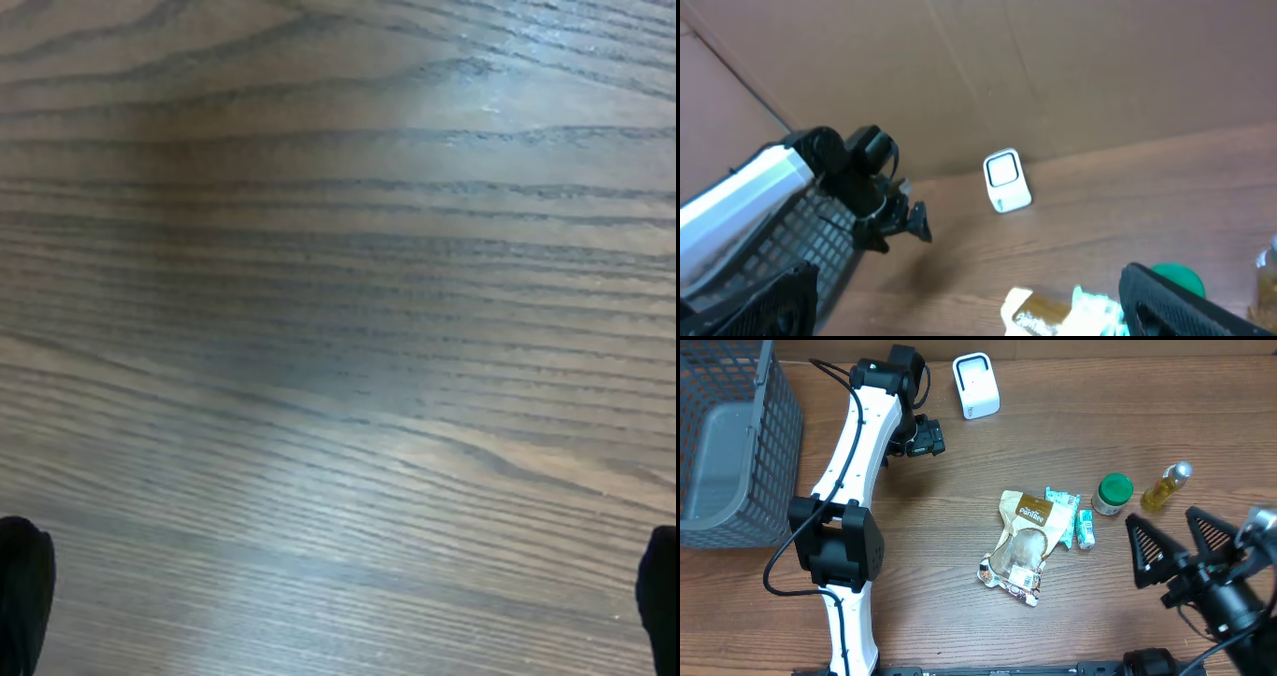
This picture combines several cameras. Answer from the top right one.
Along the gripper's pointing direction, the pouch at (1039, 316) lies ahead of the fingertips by 233 mm.
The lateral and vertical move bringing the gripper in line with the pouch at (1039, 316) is 90 mm to the right and 304 mm down.
